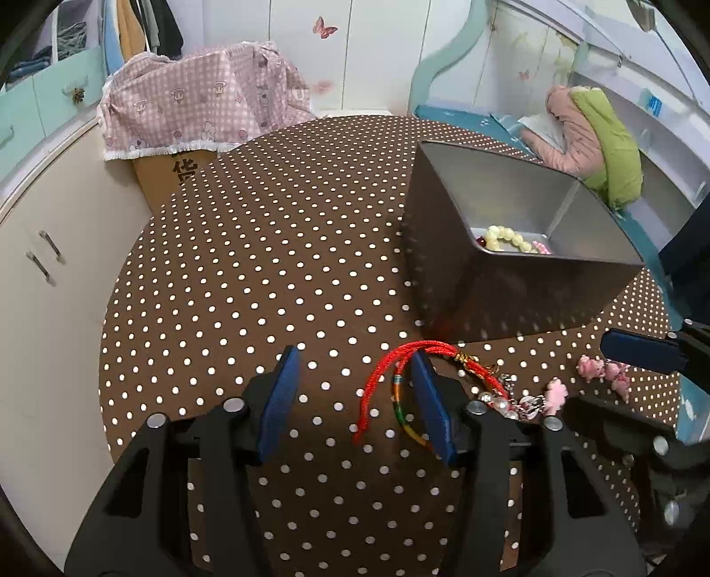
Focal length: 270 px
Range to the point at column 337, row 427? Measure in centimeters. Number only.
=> 10.9
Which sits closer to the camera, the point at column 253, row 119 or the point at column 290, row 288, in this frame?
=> point at column 290, row 288
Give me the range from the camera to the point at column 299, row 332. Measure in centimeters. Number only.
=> 13.7
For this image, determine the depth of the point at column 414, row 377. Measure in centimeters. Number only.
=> 11.2
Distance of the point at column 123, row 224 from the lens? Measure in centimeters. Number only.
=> 67.6
